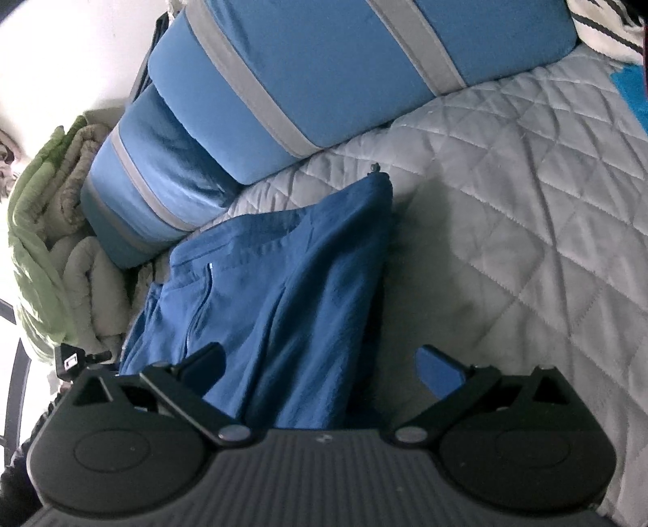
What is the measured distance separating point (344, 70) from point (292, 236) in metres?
0.202

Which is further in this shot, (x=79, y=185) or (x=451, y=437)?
(x=79, y=185)

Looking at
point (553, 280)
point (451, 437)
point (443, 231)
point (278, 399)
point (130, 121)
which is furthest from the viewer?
point (130, 121)

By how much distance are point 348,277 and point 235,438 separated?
0.503 feet

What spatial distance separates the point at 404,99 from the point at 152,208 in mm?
565

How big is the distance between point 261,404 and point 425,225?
0.182 meters

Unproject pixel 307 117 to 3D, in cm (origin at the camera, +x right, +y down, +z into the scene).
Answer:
(-2.2, -20.4, 35.2)

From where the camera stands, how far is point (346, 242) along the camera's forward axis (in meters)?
0.217

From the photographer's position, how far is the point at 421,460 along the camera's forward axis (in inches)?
1.87

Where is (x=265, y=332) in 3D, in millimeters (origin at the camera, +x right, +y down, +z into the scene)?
(-42, 40, 211)

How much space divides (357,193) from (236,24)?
0.286 meters

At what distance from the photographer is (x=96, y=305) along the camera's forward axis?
28.58 inches

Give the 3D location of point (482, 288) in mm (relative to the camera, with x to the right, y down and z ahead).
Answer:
(103, 8, 178)

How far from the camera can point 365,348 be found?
21.5cm

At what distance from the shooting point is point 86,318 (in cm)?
69.4

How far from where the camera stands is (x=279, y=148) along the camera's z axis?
0.411 meters

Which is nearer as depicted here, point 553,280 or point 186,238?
point 553,280

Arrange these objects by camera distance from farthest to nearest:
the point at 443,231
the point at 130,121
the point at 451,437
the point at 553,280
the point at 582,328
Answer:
the point at 130,121 → the point at 443,231 → the point at 553,280 → the point at 582,328 → the point at 451,437

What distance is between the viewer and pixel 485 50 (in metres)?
0.211

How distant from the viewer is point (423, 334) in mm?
194

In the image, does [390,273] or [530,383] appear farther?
[390,273]

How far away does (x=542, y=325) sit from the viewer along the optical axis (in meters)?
0.142

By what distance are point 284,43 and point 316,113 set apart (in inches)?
4.04
